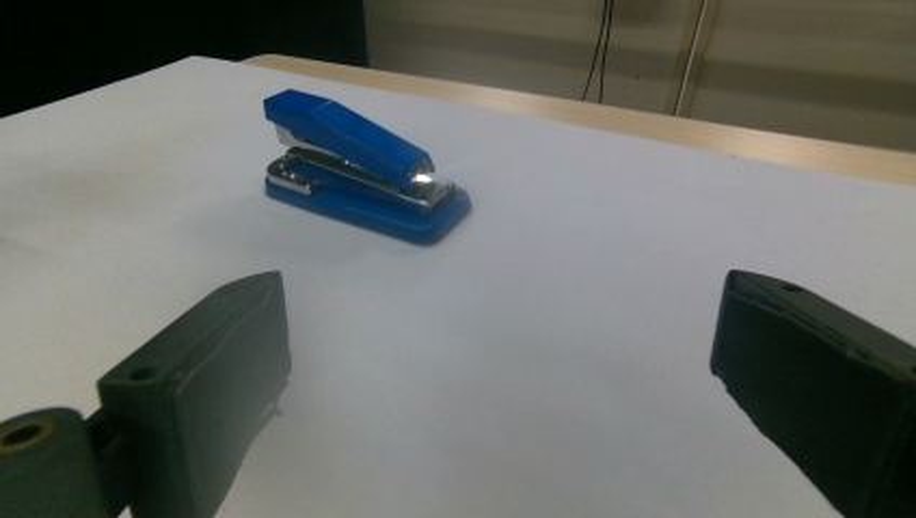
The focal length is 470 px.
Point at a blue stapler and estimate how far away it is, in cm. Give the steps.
Pixel: (351, 173)
Opposite edges: (345, 219), (376, 125)
Size in pixels = sqrt((376 - 345)^2 + (219 - 125)^2) = 99 px
Physical size: about 5.7 cm
Depth = focal length * physical size / size in pixels = 470 * 5.7 / 99 = 27.1 cm
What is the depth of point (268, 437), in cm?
17.1
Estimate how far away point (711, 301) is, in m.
0.21
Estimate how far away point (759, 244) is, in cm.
24.3
